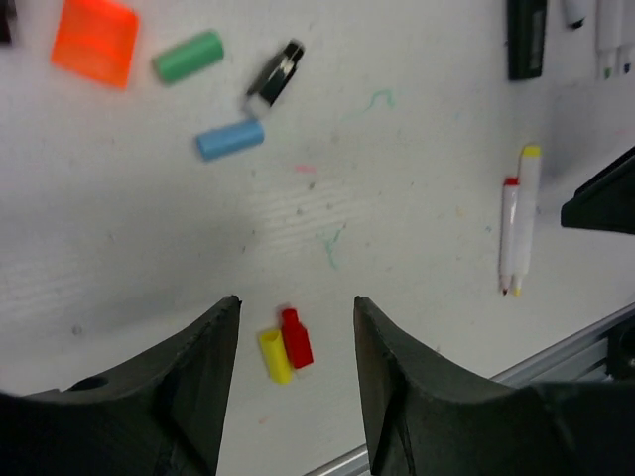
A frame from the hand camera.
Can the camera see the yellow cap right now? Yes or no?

Yes.

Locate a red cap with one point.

[296, 338]

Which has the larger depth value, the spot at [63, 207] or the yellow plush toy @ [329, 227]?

Not in the image.

